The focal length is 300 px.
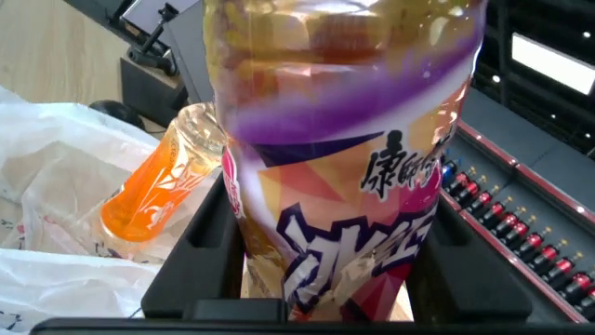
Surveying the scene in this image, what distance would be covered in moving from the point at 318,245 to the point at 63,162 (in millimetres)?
382

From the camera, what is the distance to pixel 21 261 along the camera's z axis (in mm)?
192

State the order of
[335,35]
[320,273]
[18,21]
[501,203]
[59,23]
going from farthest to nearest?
[501,203] → [59,23] → [18,21] → [320,273] → [335,35]

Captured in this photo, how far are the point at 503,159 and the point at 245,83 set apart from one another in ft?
7.320

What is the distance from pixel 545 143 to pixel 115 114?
2552 millimetres

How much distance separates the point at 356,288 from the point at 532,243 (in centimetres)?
188.6

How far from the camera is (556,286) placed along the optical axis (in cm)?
137.1

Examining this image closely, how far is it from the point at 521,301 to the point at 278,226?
56mm

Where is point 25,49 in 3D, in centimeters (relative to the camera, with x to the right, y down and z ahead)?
(-43.1, -19.4, 48.3)

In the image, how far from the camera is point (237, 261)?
88mm

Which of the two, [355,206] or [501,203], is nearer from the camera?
[355,206]

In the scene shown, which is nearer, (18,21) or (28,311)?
(28,311)

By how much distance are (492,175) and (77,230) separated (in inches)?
81.43

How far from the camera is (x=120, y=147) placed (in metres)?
0.353

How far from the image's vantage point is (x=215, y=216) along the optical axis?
0.093 metres

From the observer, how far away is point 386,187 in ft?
0.221

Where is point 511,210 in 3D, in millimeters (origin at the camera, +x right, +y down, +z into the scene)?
(1212, 226, 1642)

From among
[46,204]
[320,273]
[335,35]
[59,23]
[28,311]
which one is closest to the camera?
[335,35]

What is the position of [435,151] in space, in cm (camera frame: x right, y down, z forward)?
(3.2, -0.4, 6.8)

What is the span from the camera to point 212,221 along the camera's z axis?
9.1cm

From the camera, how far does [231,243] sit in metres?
0.082

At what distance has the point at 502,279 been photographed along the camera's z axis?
70mm

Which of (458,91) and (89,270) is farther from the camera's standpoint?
(89,270)
